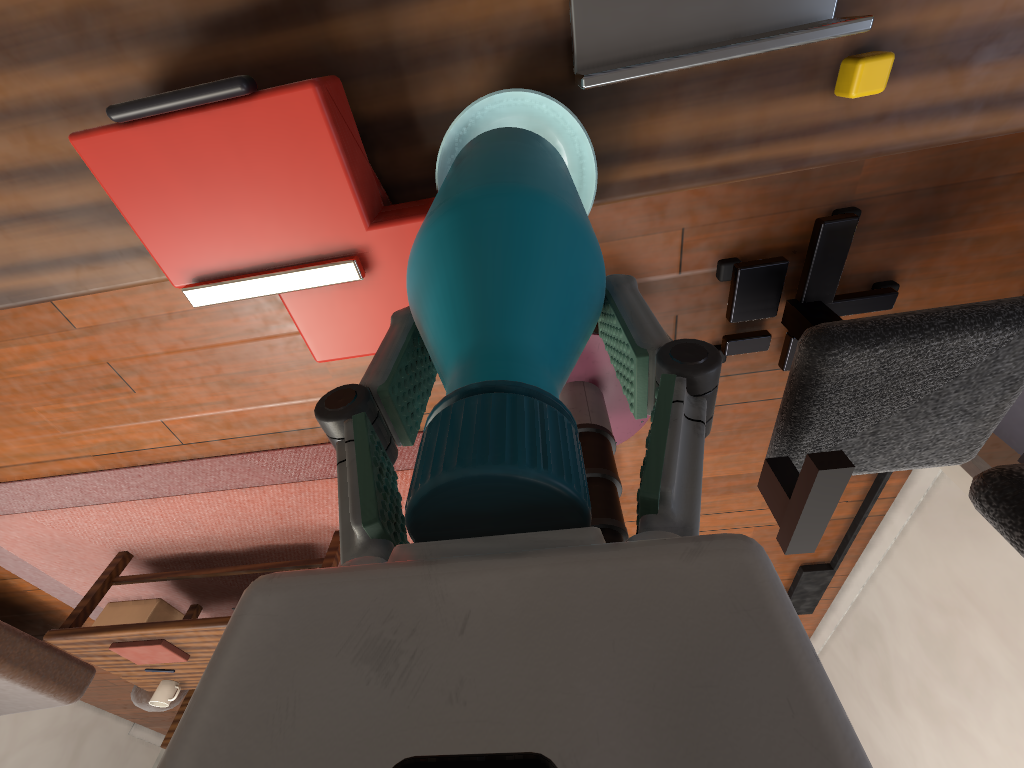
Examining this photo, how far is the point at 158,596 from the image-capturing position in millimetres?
2555

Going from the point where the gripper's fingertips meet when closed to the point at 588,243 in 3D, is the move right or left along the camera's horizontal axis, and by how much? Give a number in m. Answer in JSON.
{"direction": "right", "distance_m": 0.021}

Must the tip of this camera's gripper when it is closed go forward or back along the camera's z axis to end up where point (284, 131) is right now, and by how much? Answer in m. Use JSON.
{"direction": "forward", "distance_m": 0.188}

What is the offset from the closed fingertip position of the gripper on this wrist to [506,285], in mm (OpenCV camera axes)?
(-2, -5, -54)

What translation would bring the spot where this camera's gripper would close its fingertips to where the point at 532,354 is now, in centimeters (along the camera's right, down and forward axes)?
(0.3, 1.2, -6.3)

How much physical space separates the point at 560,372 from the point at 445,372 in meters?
0.027

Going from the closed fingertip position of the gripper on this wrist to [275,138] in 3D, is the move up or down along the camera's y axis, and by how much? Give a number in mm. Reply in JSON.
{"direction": "up", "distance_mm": 180}

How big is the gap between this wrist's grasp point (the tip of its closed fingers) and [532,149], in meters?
0.075

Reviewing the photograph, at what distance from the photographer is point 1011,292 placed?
1.325 meters

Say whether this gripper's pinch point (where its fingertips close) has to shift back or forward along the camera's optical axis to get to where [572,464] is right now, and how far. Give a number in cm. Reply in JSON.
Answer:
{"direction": "back", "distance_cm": 8.4}

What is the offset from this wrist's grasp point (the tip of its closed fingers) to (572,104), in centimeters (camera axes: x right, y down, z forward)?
(5.6, -24.6, 25.1)

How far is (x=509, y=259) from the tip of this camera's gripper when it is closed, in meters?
0.052

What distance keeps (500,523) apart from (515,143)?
0.156 metres

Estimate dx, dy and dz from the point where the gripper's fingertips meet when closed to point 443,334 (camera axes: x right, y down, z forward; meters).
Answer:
(-0.018, 0.007, -0.053)

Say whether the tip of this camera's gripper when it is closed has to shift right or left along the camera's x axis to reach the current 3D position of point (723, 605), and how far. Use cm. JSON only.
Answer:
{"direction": "right", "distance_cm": 2.4}

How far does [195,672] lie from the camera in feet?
7.008

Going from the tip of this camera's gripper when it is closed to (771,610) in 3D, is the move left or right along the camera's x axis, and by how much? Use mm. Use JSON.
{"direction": "right", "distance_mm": 29}

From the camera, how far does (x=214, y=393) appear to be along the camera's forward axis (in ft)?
5.254

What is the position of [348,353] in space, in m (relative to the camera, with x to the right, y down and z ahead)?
(-0.182, -0.034, 0.479)
